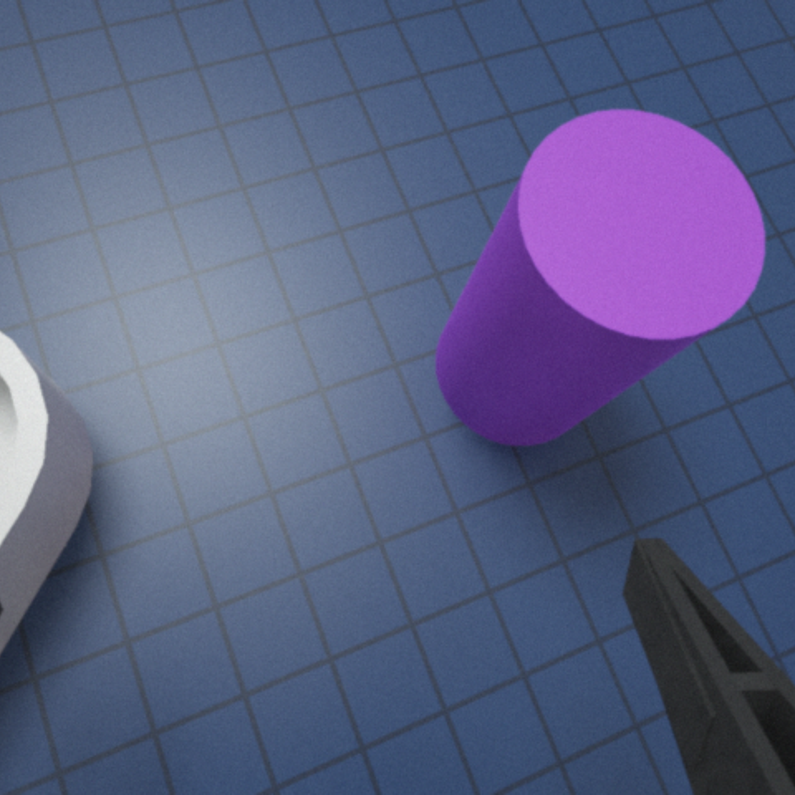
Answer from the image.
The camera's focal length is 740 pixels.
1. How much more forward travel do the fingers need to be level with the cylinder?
Around 2.8 cm
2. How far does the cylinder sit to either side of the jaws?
Right 4.3 cm
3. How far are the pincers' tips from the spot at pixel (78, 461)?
Around 7.4 cm
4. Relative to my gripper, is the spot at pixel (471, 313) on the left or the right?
Right
